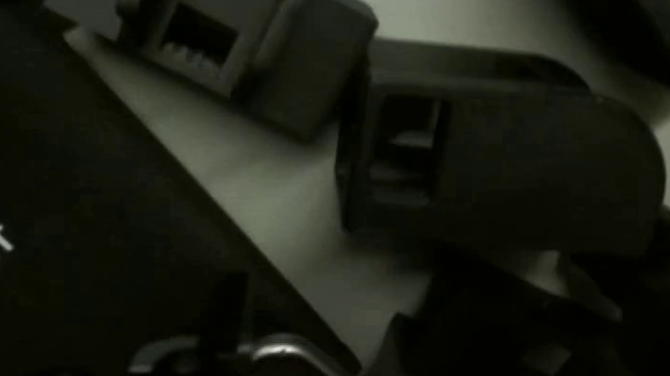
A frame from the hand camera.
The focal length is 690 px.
Prompt: Okay, the slotted clip seen at <211, 18> versus the bracket seen at <504, 367>: which one's closer to the camera? Reply in plain English.
Response: Pretty sure it's the slotted clip.

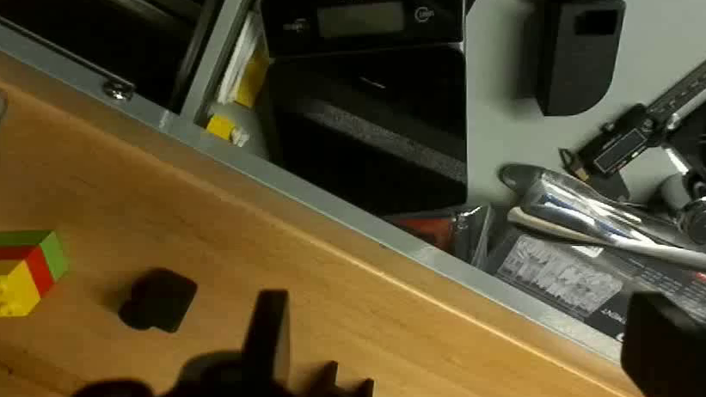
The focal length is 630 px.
Prompt: Okay, point <75, 259> versus point <621, 258>: which one's closer to the camera? Reply in plain English.
Response: Pretty sure it's point <75, 259>.

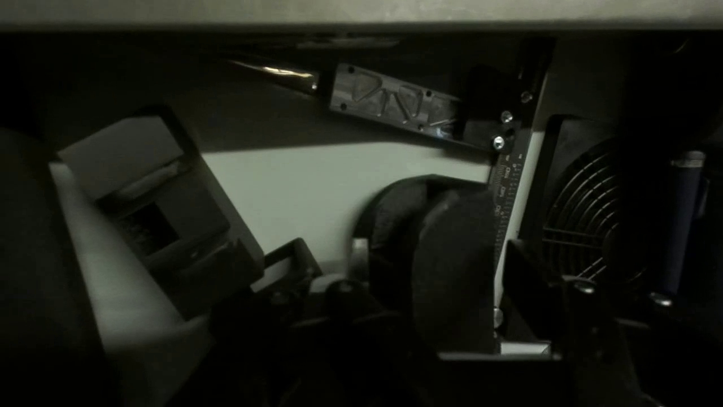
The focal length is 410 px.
Prompt: Okay, the dark box seen at <164, 221> versus the black fan seen at <584, 210>: which one's closer to the camera? Reply in plain English.
Response: Pretty sure it's the dark box.

